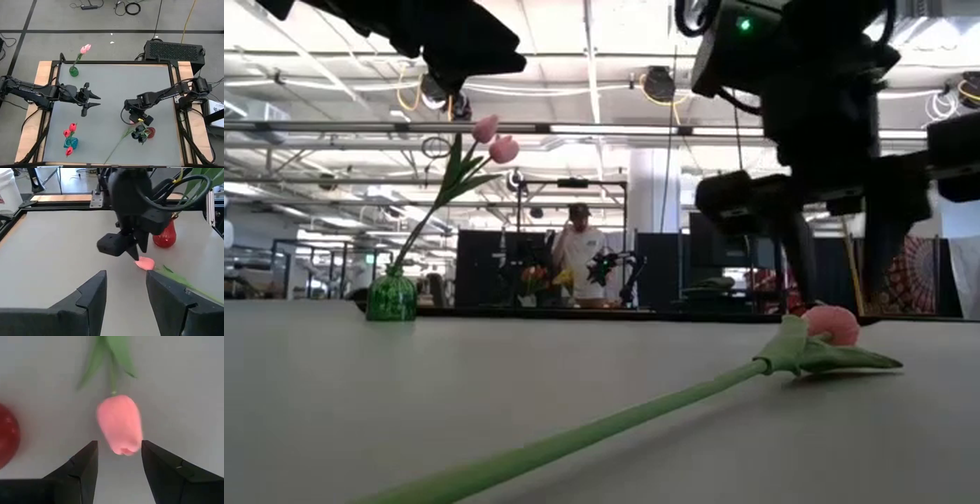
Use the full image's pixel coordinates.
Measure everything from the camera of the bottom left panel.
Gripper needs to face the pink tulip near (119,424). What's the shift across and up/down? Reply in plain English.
Translate 0.0 centimetres to the left and 1.3 centimetres up.
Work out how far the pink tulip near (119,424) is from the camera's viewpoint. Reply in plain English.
Somewhere near 11.2 centimetres.
